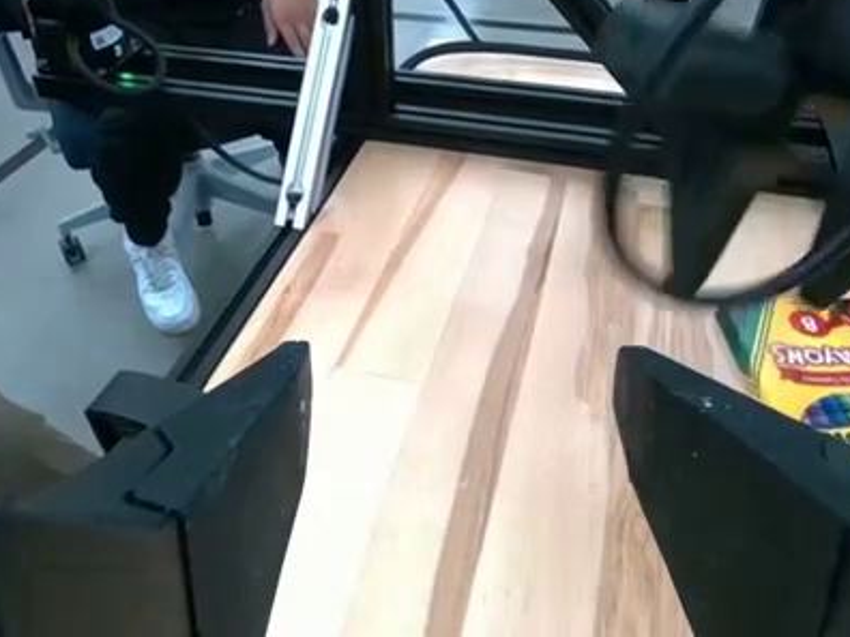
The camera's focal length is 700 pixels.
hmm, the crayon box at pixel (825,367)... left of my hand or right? right
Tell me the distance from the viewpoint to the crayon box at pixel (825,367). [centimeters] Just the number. 31.1
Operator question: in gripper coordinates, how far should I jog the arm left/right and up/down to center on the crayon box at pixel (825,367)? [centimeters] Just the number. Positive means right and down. 18.1, 10.2
